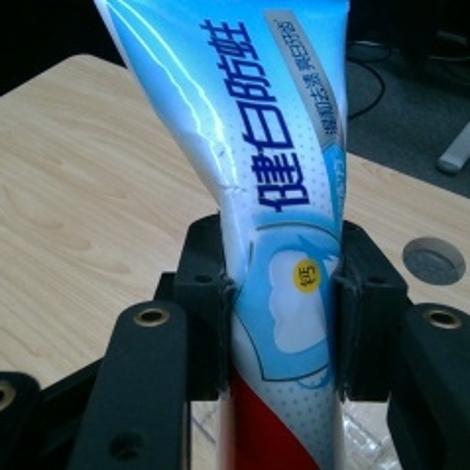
Pick the item nearer the photo's right edge: the round grey grommet at pixel (433, 262) or the toothpaste tube at pixel (284, 225)?
the round grey grommet
If a sonar at the camera pinged, whose echo would come back first, the toothpaste tube at pixel (284, 225) or the round grey grommet at pixel (433, 262)?
the toothpaste tube
Were the two exactly the same model, which would appear tinier in this gripper's view, the round grey grommet at pixel (433, 262) or the toothpaste tube at pixel (284, 225)?
the round grey grommet
Which direction, left or right in the image, do you nudge the round grey grommet at pixel (433, 262) to move it farther from the toothpaste tube at pixel (284, 225)?
right
